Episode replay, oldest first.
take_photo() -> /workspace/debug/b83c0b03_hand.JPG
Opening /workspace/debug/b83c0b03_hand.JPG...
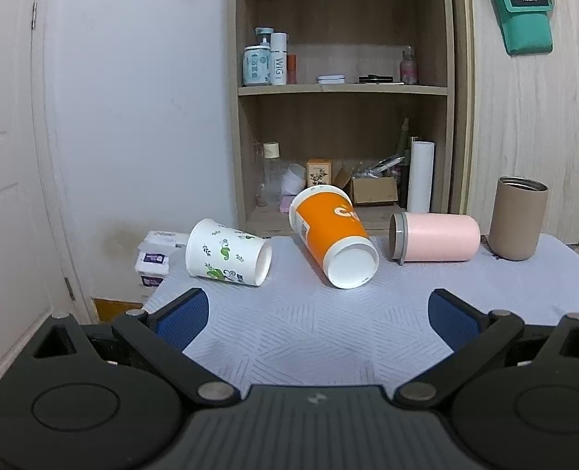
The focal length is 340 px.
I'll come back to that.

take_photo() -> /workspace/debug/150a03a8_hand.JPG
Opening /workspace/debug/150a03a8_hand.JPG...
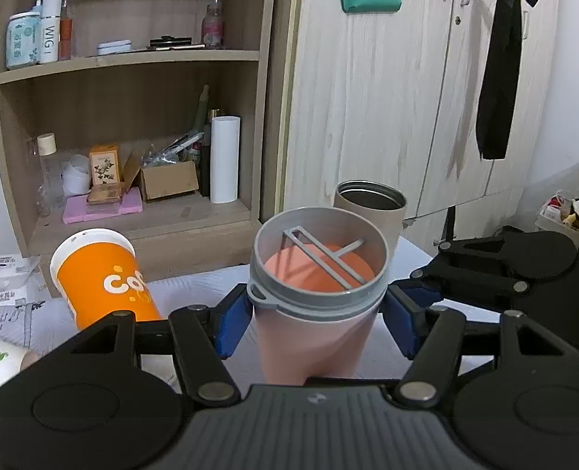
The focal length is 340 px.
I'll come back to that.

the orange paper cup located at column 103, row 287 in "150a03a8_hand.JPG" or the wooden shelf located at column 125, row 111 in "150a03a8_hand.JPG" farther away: The wooden shelf.
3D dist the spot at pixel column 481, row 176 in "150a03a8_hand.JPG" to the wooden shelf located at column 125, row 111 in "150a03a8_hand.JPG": 103 cm.
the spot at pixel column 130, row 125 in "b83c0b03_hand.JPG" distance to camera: 109 cm.
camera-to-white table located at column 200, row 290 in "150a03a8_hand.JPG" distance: 35 cm.
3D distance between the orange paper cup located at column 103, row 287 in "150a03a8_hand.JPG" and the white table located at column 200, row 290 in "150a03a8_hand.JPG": 12 cm.
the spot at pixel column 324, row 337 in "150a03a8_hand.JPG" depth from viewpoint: 13 cm.
